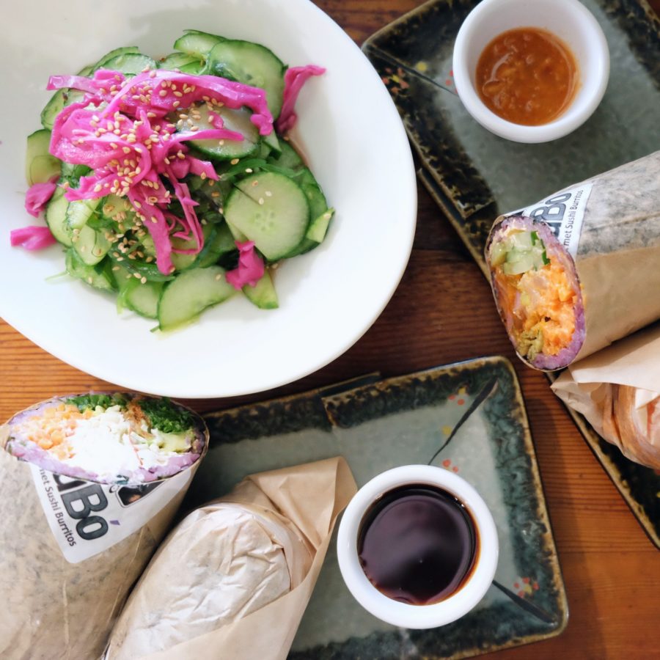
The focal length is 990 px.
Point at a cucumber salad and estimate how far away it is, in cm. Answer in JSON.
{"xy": [176, 175], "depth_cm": 39.2}
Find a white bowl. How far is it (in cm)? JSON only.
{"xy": [404, 609], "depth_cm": 40.4}
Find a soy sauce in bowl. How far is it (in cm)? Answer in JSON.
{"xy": [417, 543], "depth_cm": 43.1}
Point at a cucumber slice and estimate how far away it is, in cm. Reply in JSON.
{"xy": [269, 213], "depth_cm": 39.9}
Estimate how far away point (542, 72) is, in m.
0.43
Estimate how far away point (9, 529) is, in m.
0.40
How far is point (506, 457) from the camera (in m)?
0.44
